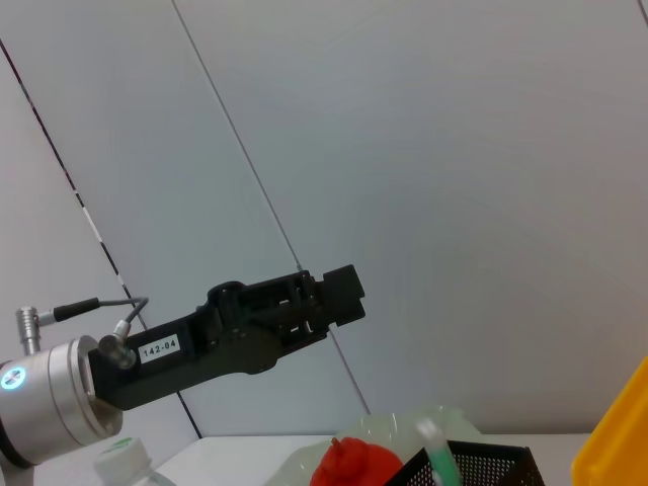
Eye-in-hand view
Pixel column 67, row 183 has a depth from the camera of 95.7 cm.
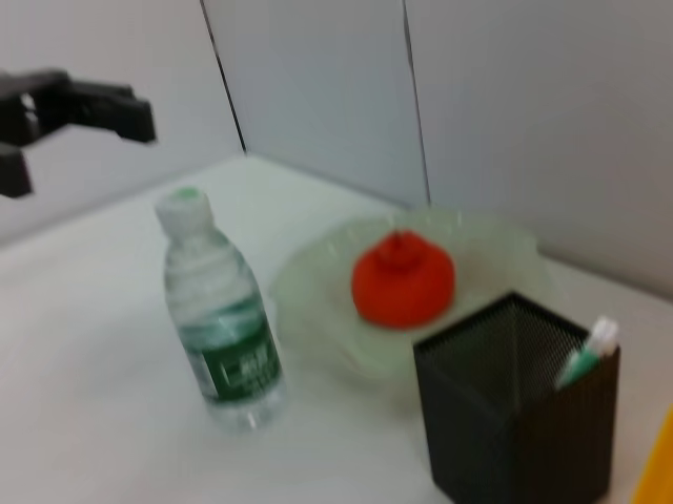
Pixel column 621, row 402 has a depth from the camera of 41.7 cm.
